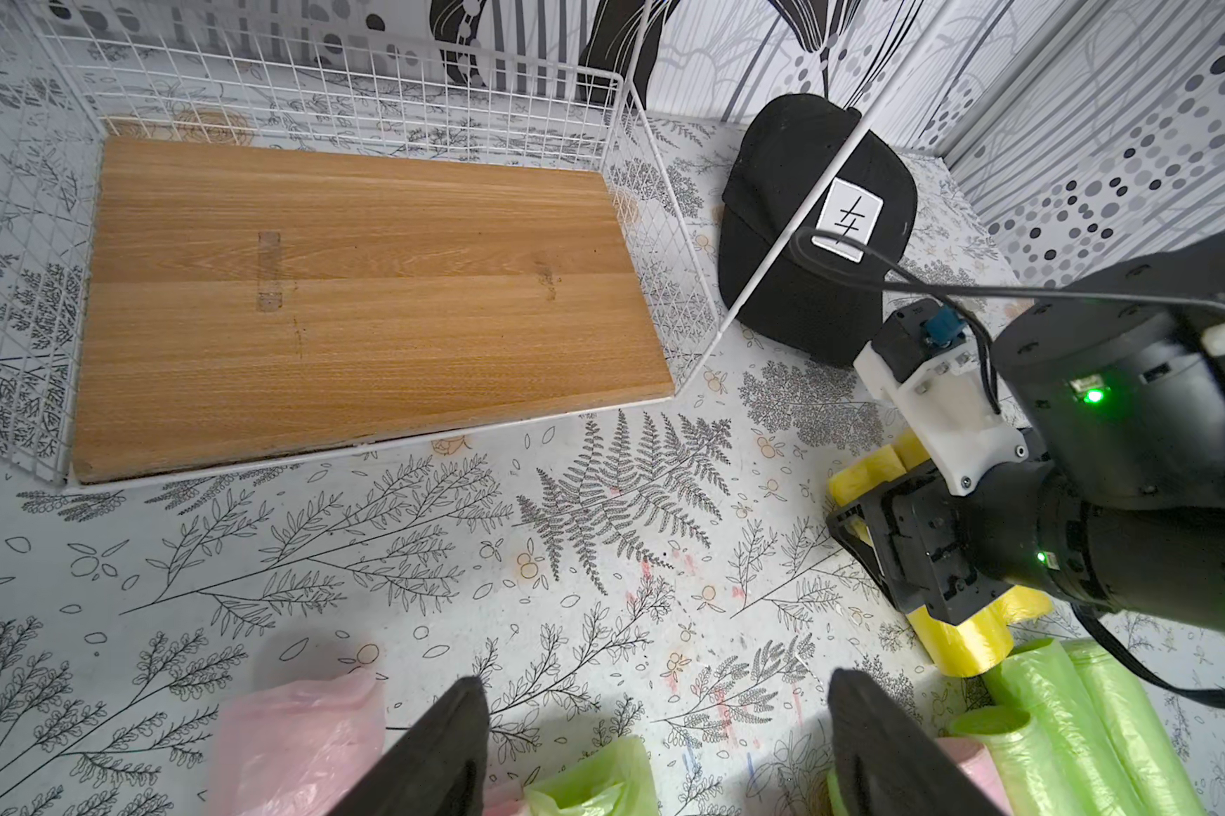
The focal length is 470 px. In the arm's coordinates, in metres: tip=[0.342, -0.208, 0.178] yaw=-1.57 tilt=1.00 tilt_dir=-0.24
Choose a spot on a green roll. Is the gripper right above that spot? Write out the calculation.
Green roll: at (1056, 814)
Spot straight below the gripper: (538, 693)
Error right in the picture ≈ 0.274 m
Error up in the picture ≈ -0.055 m
Picture right, in the arm's axes = (cos(yaw), sin(yaw)) = (cos(-1.57), sin(-1.57)) = (0.001, -1.000)
Picture up, in the arm's axes = (-sin(yaw), cos(yaw)) = (1.000, 0.001)
Move = error right × picture right + error up × picture up = 0.274 × (0.001, -1.000) + (-0.055) × (1.000, 0.001) = (-0.055, -0.274) m
Target = tip + move = (0.342, -0.208) + (-0.055, -0.274) = (0.287, -0.482) m
Distance to move = √((-0.055)² + (-0.274)²) = 0.279 m
Lined up (within 0.02 m)? 0.279 ≥ 0.02, so no
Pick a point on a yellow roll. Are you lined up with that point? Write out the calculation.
Yellow roll: at (966, 647)
Spot straight below the gripper: (538, 693)
Error right in the picture ≈ 0.248 m
Error up in the picture ≈ 0.023 m
Picture right, in the arm's axes = (cos(yaw), sin(yaw)) = (cos(-1.57), sin(-1.57)) = (0.001, -1.000)
Picture up, in the arm's axes = (-sin(yaw), cos(yaw)) = (1.000, 0.001)
Move = error right × picture right + error up × picture up = 0.248 × (0.001, -1.000) + 0.023 × (1.000, 0.001) = (0.023, -0.248) m
Target = tip + move = (0.342, -0.208) + (0.023, -0.248) = (0.365, -0.456) m
Distance to move = √(0.023² + (-0.248)²) = 0.249 m
Lined up (within 0.02 m)? 0.249 ≥ 0.02, so no
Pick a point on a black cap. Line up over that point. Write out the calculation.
Black cap: at (808, 311)
Spot straight below the gripper: (538, 693)
Error right in the picture ≈ 0.184 m
Error up in the picture ≈ 0.256 m
Picture right, in the arm's axes = (cos(yaw), sin(yaw)) = (cos(-1.57), sin(-1.57)) = (0.001, -1.000)
Picture up, in the arm's axes = (-sin(yaw), cos(yaw)) = (1.000, 0.001)
Move = error right × picture right + error up × picture up = 0.184 × (0.001, -1.000) + 0.256 × (1.000, 0.001) = (0.256, -0.184) m
Target = tip + move = (0.342, -0.208) + (0.256, -0.184) = (0.598, -0.392) m
Distance to move = √(0.256² + (-0.184)²) = 0.315 m
Lined up before moving (within 0.02 m)? 0.315 ≥ 0.02, so no
